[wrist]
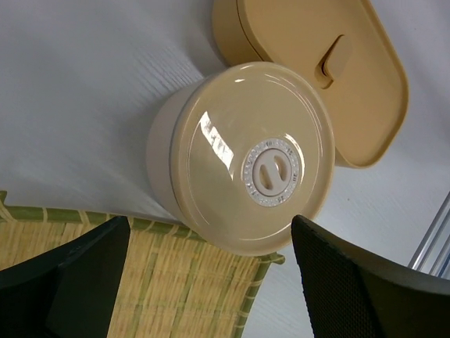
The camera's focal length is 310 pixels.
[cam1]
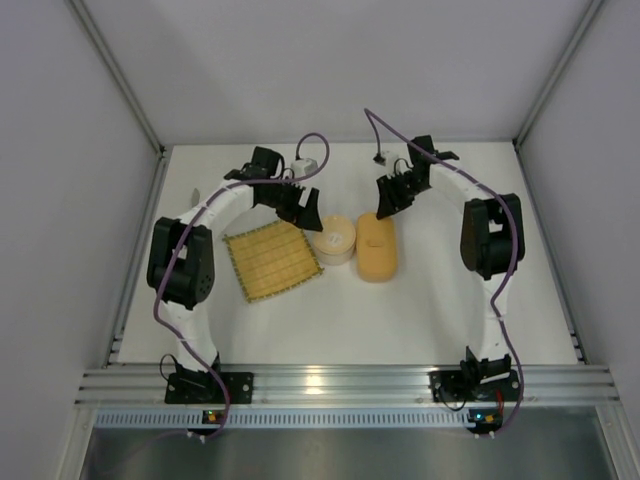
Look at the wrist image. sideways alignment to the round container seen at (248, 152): right by 24 millimeters
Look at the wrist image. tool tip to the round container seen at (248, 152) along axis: 49 millimeters
